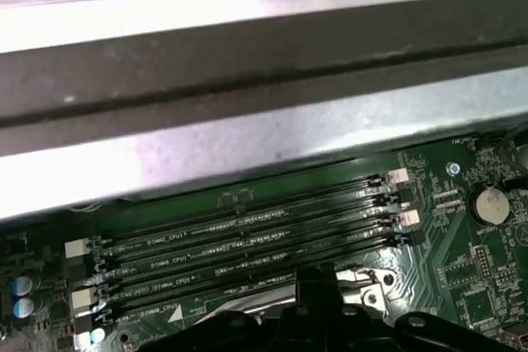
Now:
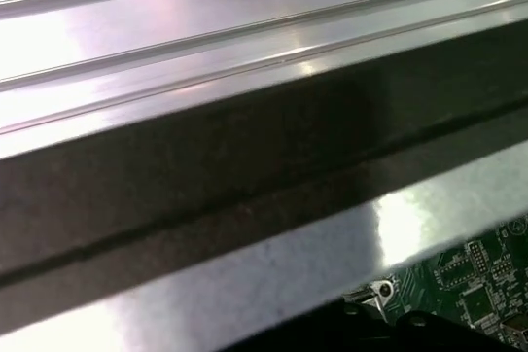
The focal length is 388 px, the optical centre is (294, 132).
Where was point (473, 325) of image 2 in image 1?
[471, 325]
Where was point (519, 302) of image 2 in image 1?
[521, 311]
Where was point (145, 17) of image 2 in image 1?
[195, 11]
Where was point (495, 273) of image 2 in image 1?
[499, 279]
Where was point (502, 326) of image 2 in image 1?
[501, 331]
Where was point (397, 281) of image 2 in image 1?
[400, 273]
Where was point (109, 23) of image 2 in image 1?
[163, 14]
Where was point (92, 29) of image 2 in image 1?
[148, 17]
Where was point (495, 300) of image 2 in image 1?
[496, 306]
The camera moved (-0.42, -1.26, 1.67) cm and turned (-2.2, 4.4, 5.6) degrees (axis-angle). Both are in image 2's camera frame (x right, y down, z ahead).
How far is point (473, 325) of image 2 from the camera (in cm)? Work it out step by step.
Same point in image 1: (471, 325)
Lens distortion: small
With the camera's turn undone = (471, 325) rotated by (2.2, -4.4, -5.6) degrees = (450, 285)
Parallax in y = 285 − 325 = -40 px
Pixels from centre = 285 − 132 = 153 px
Depth = (focal length × move down − pixels from centre × move ahead) ÷ parallax = (388 × (-1.26) − 153 × 1.67) ÷ (-40) = (-488.88 − 255.51) ÷ (-40) = -744.39 ÷ (-40) = 18.6 cm
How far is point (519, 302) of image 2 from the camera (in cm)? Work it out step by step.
Same point in image 1: (521, 311)
Lens distortion: small
With the camera's turn undone = (521, 311) rotated by (2.2, -4.4, -5.6) degrees = (494, 266)
Parallax in y = 266 − 302 = -36 px
Pixels from centre = 266 − 132 = 134 px
Depth = (focal length × move down − pixels from centre × move ahead) ÷ parallax = (388 × (-1.26) − 134 × 1.67) ÷ (-36) = (-488.88 − 223.78) ÷ (-36) = -712.66 ÷ (-36) = 19.8 cm
